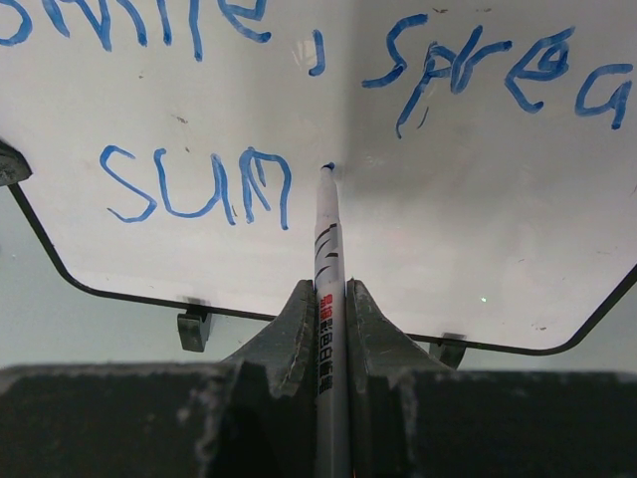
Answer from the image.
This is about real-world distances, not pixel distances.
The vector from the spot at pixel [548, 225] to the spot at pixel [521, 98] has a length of 63 millimetres.
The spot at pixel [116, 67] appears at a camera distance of 156 millimetres.
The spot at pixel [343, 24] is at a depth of 133 millimetres.
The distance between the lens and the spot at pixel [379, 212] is 186 millimetres.
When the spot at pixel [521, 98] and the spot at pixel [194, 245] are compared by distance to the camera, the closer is the spot at pixel [521, 98].
